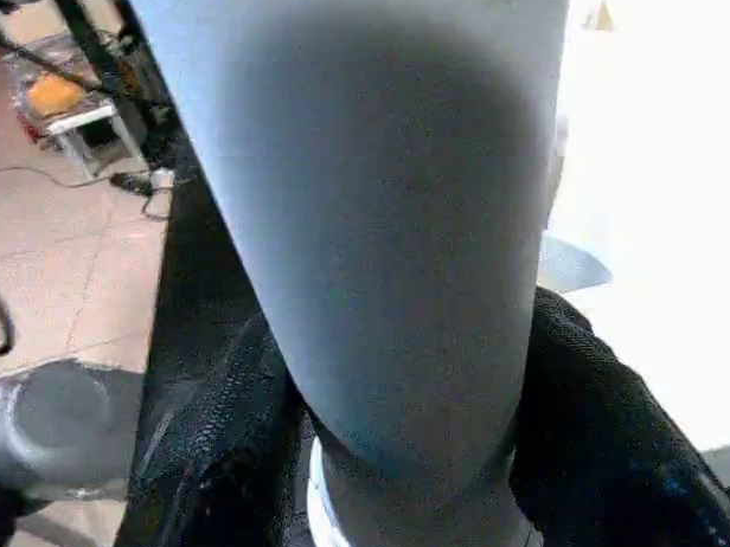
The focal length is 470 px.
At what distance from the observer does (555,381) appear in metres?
0.076

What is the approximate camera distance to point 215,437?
6.5cm

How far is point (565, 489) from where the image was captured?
7.2cm

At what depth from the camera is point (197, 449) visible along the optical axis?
0.207 ft

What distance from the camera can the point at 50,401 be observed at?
0.773 ft

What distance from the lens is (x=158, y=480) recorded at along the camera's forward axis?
0.061 meters

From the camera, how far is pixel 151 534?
5.5cm

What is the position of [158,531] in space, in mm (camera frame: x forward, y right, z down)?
(56, -25, 32)

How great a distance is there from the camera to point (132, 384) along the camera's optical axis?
0.963ft

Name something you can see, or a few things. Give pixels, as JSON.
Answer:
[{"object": "leg", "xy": [378, 221]}]

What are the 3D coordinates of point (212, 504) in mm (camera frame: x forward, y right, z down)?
(59, -20, 30)
